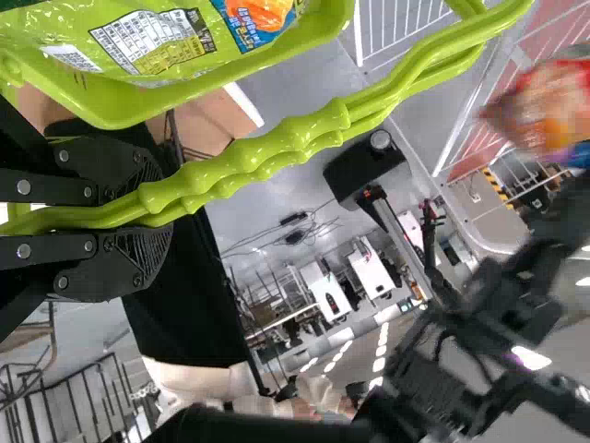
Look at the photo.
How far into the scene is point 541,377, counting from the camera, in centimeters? 31.6 centimeters.
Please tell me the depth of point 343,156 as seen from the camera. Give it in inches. 103.8 inches.
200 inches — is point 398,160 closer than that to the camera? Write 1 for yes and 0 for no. 1
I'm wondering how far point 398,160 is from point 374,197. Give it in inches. 13.9 inches.
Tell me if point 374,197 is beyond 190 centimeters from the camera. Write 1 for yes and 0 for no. 1
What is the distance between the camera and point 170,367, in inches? 44.0 inches.
